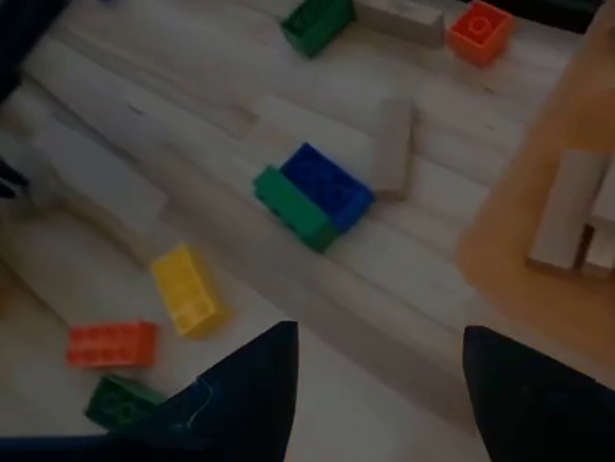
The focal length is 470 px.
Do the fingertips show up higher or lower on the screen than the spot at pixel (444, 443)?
higher
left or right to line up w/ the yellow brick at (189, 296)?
left
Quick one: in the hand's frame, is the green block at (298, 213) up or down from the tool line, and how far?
down 0.9 inches
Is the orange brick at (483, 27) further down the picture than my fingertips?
no
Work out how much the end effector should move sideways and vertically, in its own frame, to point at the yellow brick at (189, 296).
left 4.7 inches, down 3.3 inches
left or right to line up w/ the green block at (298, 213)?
left
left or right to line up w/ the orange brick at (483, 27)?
right
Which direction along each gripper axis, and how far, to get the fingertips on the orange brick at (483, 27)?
right 3.4 inches, up 3.7 inches, forward 10.5 inches
